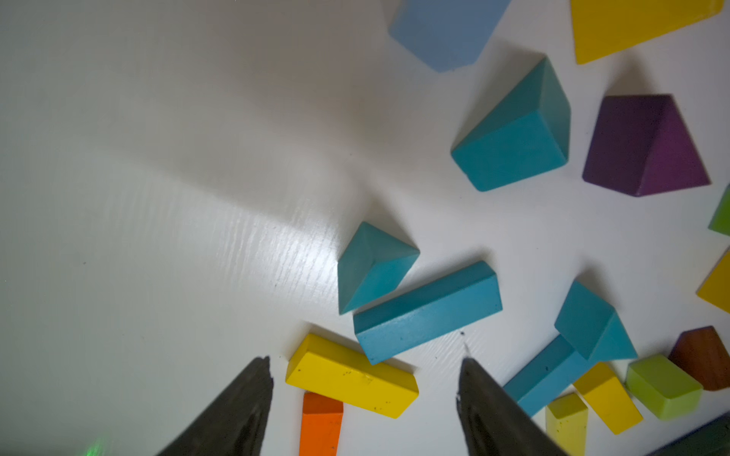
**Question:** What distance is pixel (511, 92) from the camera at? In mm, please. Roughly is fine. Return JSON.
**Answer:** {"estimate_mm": 121}

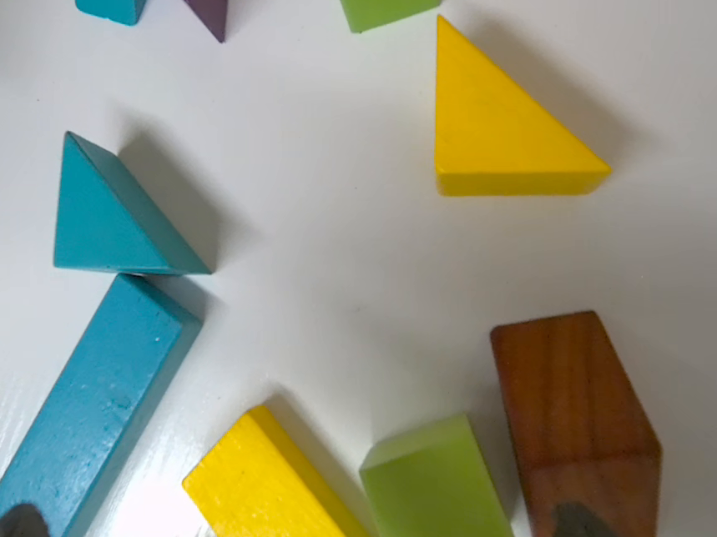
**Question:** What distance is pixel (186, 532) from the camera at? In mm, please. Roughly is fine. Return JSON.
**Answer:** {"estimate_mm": 180}

